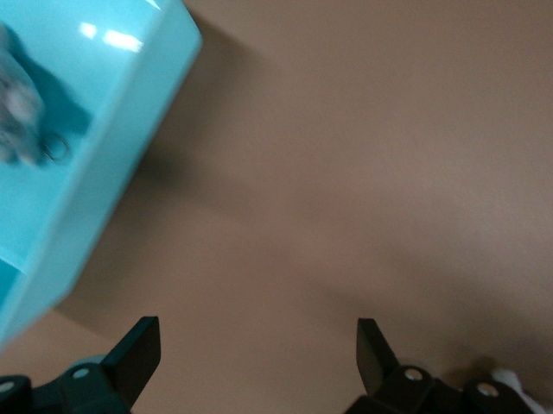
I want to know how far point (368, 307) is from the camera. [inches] Maybe 13.1 in.
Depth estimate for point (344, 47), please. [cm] Estimated at 28.1 cm.
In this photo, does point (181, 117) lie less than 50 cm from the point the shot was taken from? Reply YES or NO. YES.
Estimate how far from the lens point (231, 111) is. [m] Around 0.298 m.
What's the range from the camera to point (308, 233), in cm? It's about 32.0 cm away.
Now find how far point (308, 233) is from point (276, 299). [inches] I'd say 3.0 in.
